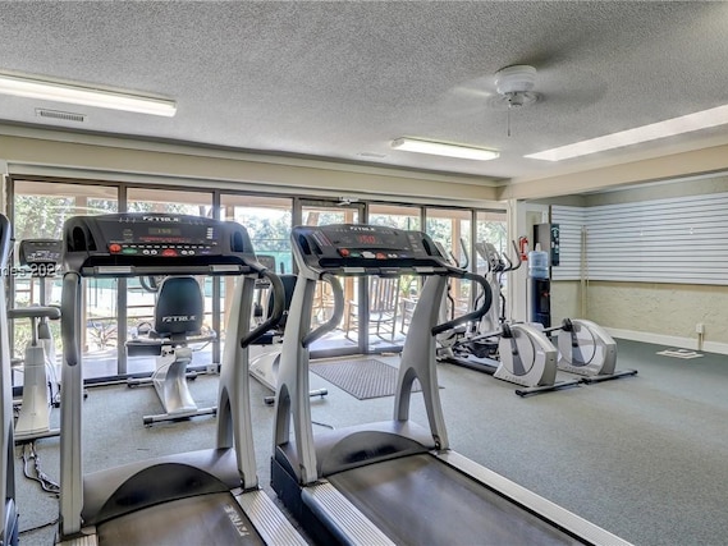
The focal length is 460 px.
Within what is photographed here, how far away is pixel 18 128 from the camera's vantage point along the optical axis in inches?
170

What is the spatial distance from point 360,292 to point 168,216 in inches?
171

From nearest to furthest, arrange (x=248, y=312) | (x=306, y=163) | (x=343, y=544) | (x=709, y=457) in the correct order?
1. (x=343, y=544)
2. (x=248, y=312)
3. (x=709, y=457)
4. (x=306, y=163)

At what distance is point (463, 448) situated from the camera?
10.3 feet

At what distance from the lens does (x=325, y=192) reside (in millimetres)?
6027

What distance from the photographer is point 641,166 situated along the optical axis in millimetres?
5320

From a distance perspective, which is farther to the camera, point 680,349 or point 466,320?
point 680,349

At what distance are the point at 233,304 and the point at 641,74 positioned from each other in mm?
3013

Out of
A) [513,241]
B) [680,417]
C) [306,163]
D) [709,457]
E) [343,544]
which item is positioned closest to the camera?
[343,544]

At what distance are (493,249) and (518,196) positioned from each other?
146 centimetres

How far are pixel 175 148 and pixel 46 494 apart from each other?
3.49 metres

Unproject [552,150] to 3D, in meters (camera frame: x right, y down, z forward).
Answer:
(2.14, -1.40, 5.23)

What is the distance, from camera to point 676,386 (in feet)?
15.3

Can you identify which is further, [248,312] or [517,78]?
[517,78]

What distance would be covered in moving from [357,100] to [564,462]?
296cm

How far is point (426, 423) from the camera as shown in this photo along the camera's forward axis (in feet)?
12.1

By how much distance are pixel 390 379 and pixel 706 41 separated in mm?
3896

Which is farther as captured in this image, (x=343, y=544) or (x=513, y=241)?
(x=513, y=241)

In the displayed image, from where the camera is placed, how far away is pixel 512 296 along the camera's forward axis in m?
7.27

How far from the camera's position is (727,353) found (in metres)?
6.26

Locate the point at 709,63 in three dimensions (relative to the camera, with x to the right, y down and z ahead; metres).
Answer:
(2.17, -1.32, 2.87)

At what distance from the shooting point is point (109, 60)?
291 cm

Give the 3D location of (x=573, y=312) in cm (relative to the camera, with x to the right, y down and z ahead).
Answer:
(373, 70, 817)
